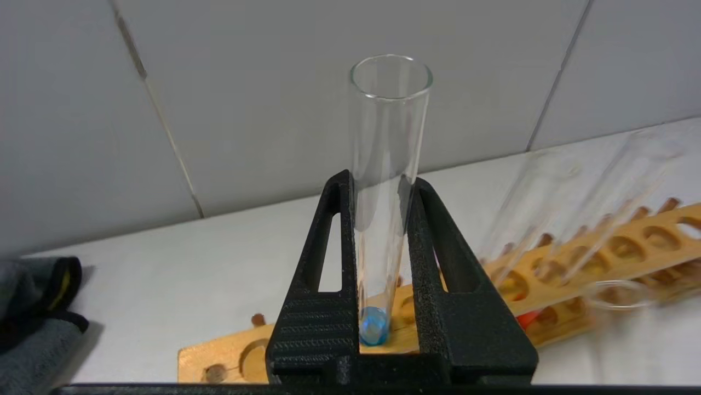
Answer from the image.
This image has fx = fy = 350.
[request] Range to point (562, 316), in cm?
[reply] 27.2 centimeters
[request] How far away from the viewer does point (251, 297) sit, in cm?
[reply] 30.4 centimeters
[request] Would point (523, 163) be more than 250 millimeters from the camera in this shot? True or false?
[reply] true
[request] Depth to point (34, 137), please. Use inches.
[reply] 11.1 inches
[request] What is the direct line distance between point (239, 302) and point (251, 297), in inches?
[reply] 0.4 inches
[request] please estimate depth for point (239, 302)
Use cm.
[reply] 30.1 centimeters
